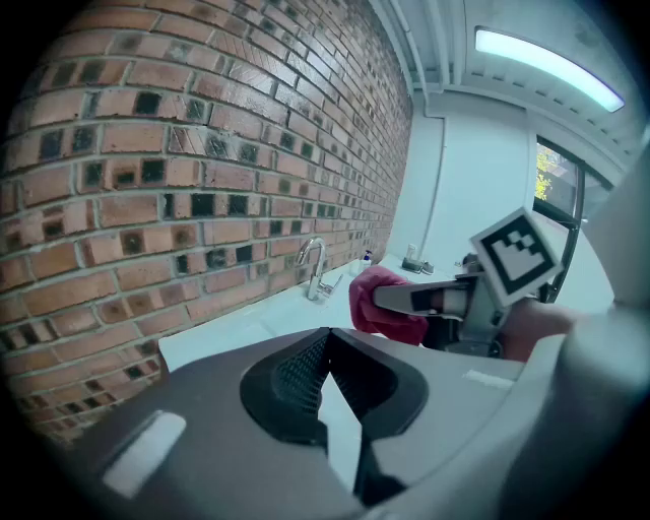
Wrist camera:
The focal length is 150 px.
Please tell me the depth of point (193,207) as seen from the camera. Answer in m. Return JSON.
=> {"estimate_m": 0.231}
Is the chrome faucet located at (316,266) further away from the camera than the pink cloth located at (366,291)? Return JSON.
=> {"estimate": true}
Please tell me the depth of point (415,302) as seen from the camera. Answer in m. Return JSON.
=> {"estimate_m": 0.140}
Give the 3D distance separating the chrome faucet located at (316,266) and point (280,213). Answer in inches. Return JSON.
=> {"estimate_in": 8.8}
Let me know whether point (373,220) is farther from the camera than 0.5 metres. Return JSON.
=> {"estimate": true}
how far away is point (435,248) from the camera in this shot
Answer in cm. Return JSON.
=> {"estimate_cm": 140.2}
